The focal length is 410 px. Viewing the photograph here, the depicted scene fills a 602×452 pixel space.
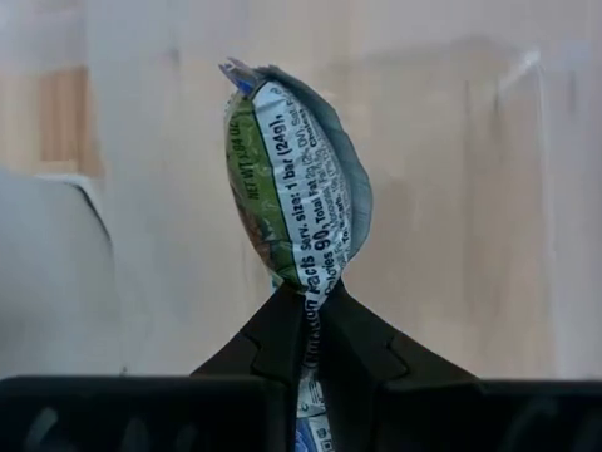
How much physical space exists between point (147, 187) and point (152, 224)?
1.8 cm

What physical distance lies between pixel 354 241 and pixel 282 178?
0.023m

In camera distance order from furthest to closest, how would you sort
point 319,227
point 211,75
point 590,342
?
1. point 211,75
2. point 590,342
3. point 319,227

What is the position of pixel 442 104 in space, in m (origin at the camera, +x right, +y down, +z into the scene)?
(0.055, -0.047, 0.164)

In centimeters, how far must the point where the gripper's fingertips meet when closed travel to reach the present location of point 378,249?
6.7

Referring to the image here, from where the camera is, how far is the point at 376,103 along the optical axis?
0.552 ft

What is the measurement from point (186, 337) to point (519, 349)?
14.1 cm

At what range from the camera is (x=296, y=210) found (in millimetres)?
90

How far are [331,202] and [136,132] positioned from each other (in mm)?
135

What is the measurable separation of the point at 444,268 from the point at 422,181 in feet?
0.117

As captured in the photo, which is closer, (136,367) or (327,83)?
(327,83)

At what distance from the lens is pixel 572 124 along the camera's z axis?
156 mm

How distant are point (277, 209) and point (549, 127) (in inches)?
4.80

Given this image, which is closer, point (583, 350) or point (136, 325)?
point (583, 350)

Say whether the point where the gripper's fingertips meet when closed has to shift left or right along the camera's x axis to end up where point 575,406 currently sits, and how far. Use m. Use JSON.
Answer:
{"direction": "right", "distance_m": 0.022}

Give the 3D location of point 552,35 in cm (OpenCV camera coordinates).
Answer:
(9.2, -7.0, 15.6)

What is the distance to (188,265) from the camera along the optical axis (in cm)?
18.6

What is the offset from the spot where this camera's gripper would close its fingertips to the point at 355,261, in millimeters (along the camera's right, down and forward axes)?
(20, -5, 62)

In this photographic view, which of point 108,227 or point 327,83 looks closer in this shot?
point 327,83

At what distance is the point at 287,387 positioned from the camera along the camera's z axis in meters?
0.056

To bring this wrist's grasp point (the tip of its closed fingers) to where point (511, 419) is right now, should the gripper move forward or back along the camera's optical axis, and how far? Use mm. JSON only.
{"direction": "back", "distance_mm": 73}

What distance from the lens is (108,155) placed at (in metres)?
0.192

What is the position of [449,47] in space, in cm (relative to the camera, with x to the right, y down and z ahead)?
(5.7, -7.0, 16.2)

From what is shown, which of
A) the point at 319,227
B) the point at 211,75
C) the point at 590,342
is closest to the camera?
the point at 319,227

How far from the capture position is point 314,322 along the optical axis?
95 millimetres

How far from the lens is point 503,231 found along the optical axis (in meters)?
0.161

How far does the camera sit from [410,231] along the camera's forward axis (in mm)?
167
